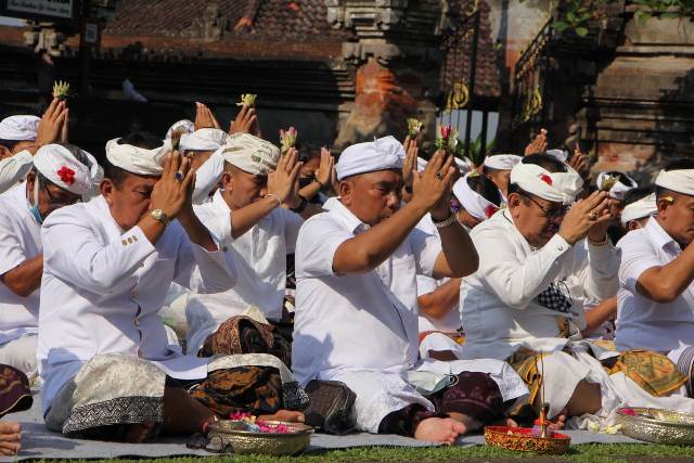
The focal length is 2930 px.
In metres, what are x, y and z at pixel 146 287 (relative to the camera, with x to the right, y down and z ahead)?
(-0.88, 0.25, 12.91)

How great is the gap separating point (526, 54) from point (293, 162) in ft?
58.6

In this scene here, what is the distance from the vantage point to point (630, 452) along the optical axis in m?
13.3

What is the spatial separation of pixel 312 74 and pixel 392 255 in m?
16.9

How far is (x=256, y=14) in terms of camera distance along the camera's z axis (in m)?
52.4

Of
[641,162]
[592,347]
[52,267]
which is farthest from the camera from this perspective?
[641,162]

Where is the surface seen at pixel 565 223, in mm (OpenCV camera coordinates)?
(1041, -36, 13946)

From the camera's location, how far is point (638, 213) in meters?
18.1

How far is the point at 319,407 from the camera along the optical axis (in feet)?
44.1

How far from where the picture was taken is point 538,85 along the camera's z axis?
3242 centimetres

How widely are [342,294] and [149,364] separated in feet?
5.79

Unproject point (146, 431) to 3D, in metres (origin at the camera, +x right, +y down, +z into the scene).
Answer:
(-0.84, 0.84, 12.32)

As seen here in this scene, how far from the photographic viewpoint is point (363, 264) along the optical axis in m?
12.9

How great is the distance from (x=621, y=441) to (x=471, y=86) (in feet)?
54.2

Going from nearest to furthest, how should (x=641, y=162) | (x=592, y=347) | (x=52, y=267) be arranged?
1. (x=52, y=267)
2. (x=592, y=347)
3. (x=641, y=162)

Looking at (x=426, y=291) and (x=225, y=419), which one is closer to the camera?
(x=225, y=419)

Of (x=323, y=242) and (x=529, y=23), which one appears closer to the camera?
(x=323, y=242)

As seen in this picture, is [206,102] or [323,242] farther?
[206,102]

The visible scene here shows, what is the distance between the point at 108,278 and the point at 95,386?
465 mm

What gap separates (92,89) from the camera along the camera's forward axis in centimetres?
3499

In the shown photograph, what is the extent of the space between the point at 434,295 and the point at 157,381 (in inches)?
198

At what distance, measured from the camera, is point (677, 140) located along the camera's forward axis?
103 feet

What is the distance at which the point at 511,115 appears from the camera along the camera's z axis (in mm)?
35364
